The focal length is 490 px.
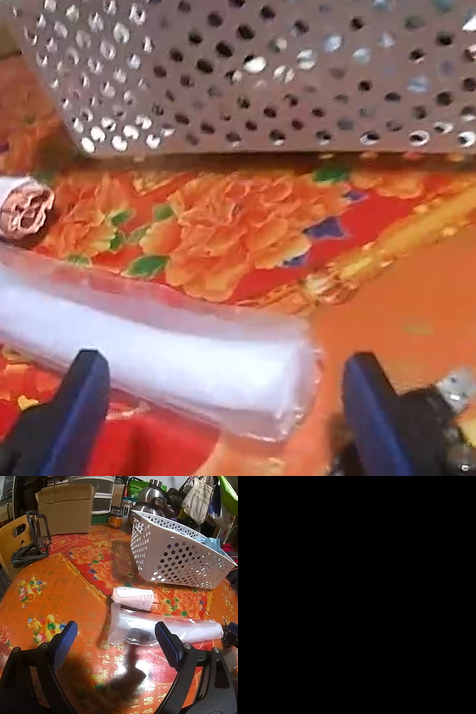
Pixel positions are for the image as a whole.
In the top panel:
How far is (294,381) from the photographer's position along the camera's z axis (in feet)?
0.481

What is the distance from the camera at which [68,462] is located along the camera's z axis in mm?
82

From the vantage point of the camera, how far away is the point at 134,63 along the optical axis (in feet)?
0.715

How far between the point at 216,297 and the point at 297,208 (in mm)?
61

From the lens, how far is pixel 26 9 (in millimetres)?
205

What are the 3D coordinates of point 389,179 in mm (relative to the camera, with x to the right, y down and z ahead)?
(74, -29, 230)

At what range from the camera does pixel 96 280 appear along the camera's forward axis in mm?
225

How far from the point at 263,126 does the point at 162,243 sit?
7.5cm

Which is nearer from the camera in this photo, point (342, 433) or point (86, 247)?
point (342, 433)

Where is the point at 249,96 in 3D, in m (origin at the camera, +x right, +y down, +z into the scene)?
(0.006, -0.065, 0.218)

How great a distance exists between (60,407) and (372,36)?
169mm

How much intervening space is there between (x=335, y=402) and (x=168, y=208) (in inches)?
5.41

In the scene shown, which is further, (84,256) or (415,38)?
(84,256)

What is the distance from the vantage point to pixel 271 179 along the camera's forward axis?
0.818ft

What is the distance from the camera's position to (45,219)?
10.60 inches

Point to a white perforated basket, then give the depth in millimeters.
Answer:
[295,29], 183 millimeters

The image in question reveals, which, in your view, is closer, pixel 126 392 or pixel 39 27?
pixel 126 392

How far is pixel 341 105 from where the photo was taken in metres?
0.209

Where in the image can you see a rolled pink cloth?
[4,204]
